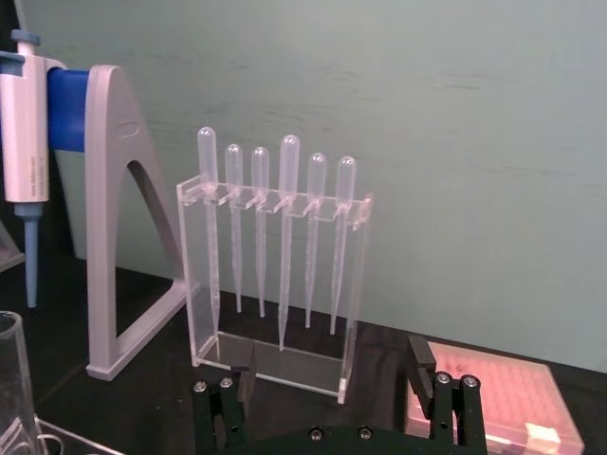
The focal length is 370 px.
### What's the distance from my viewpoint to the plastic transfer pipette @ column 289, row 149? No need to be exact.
About 11 in.

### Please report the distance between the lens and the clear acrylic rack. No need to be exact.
Its depth is about 14 in.

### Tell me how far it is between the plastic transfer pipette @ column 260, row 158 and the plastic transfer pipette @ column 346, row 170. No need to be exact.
Approximately 3 in.

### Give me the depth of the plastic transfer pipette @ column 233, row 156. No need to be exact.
12 in.

